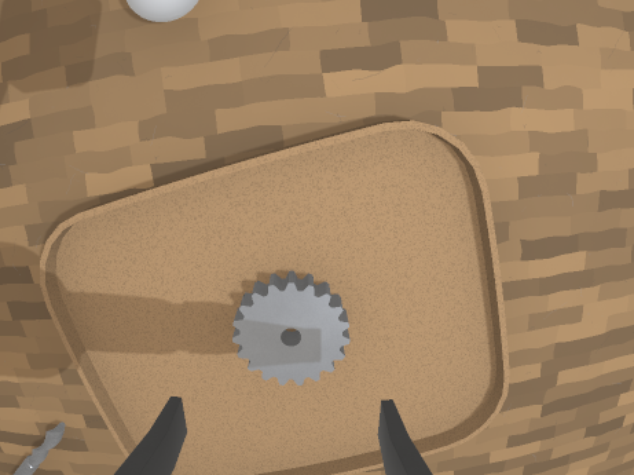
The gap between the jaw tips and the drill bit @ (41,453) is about 21 cm.
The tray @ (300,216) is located 9 cm from the end effector's fingertips.
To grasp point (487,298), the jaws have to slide right.
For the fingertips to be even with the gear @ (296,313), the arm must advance 6 cm.
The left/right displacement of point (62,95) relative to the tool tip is 11 cm left.
